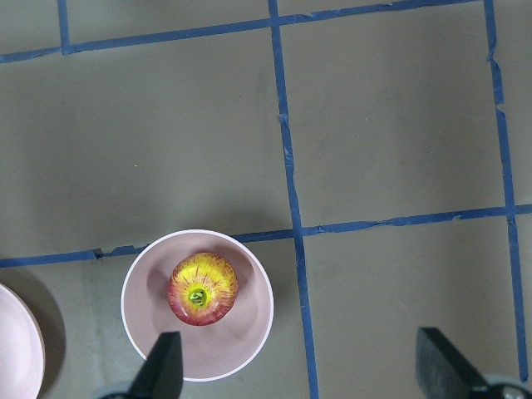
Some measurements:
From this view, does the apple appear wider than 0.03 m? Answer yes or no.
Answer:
Yes
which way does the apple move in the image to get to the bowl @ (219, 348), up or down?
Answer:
Down
